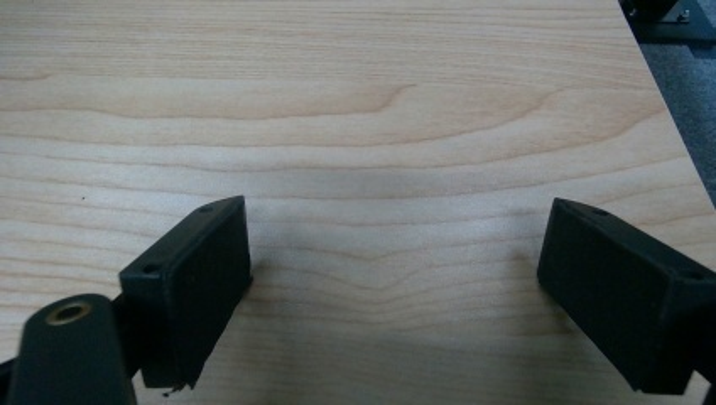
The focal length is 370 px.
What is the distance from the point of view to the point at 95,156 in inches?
4.75

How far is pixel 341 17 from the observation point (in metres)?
0.152

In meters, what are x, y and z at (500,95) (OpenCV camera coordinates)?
(0.052, -0.039, 0.132)

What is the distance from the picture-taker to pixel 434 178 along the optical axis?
4.57 inches

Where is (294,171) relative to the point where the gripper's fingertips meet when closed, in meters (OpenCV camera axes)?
(-0.029, -0.016, 0.005)

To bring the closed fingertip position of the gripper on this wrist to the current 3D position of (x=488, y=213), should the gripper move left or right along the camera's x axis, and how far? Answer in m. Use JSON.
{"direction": "right", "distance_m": 0.031}

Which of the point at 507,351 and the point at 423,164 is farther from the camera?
the point at 423,164

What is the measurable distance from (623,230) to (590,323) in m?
0.019

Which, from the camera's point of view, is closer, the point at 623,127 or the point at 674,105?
the point at 623,127

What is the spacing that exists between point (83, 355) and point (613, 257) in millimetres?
87

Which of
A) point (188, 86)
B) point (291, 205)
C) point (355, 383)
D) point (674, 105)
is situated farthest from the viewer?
point (674, 105)

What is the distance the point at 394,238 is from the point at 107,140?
0.102 m

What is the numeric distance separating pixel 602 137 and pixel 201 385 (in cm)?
14.2

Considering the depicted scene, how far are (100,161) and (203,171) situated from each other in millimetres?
35

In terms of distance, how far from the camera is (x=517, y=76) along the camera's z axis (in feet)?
0.448

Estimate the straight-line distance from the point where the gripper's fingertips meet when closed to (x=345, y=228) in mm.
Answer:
13

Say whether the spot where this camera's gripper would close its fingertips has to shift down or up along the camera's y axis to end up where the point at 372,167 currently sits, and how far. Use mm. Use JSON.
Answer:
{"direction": "up", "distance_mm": 18}

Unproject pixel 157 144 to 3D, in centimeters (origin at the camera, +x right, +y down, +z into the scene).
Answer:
(-6.7, -1.9, 12.3)

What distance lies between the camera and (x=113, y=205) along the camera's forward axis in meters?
0.112

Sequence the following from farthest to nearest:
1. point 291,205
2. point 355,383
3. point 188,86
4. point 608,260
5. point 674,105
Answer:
point 674,105
point 188,86
point 291,205
point 355,383
point 608,260

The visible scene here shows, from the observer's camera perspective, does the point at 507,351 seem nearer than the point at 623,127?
Yes

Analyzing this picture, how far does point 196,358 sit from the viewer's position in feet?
0.226

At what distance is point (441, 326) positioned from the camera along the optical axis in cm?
9.5

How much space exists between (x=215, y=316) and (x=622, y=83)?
0.156 metres

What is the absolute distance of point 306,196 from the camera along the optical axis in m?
0.113

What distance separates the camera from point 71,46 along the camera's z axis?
14.5 centimetres

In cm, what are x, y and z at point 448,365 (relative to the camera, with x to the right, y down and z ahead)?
(2.3, 4.1, 9.1)
